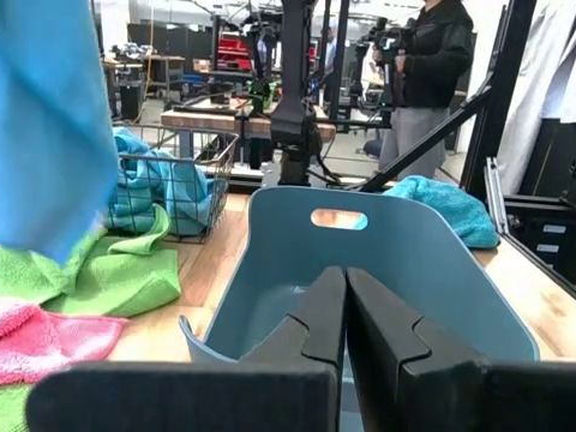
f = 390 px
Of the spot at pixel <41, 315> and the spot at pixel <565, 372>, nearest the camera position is the spot at pixel <565, 372>.
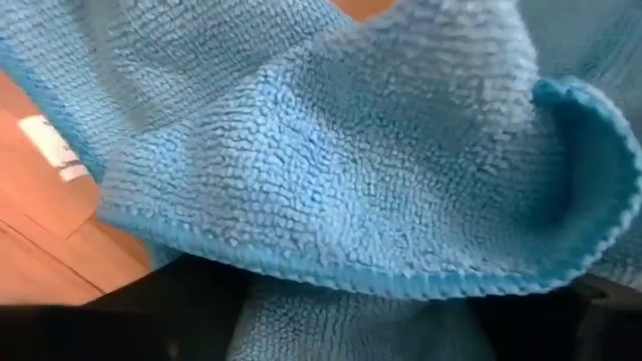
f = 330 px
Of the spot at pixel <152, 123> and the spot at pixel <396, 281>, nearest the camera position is the spot at pixel <396, 281>.
